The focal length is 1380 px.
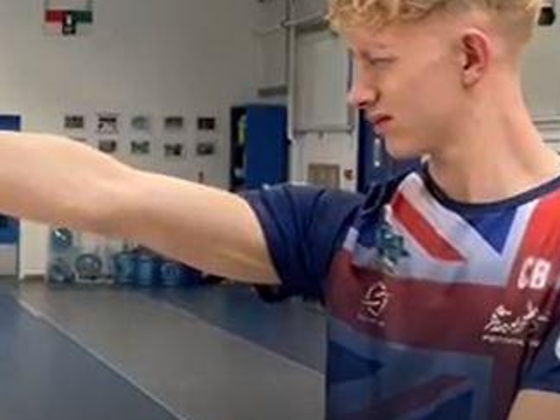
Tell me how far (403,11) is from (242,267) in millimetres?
497

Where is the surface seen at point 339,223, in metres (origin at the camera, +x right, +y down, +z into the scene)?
(0.08, 0.02, 1.85)

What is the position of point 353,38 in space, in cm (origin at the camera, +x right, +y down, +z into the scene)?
(9, -21, 166)

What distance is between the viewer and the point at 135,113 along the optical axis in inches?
801

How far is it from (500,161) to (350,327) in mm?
289

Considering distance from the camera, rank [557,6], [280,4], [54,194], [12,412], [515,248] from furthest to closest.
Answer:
[280,4] > [557,6] > [12,412] > [54,194] > [515,248]

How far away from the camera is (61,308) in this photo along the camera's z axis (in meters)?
16.3

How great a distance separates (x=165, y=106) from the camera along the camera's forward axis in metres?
20.5

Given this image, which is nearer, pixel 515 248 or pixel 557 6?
pixel 515 248

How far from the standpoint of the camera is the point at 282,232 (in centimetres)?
188

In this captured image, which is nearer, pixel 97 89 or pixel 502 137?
pixel 502 137

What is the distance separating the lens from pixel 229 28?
20.7 meters

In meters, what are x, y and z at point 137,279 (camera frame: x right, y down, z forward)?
(-2.03, 0.98, 19.73)

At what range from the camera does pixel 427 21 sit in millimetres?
1594

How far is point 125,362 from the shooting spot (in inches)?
472

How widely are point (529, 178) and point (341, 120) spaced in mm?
15852

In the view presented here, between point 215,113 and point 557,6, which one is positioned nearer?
point 557,6

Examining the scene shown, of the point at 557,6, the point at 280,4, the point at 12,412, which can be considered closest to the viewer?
the point at 12,412

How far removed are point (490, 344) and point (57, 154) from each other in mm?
685

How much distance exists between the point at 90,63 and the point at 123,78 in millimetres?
541

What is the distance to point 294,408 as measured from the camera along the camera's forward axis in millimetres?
9938

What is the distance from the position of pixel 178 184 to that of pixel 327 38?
1642cm

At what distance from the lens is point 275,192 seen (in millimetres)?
1940
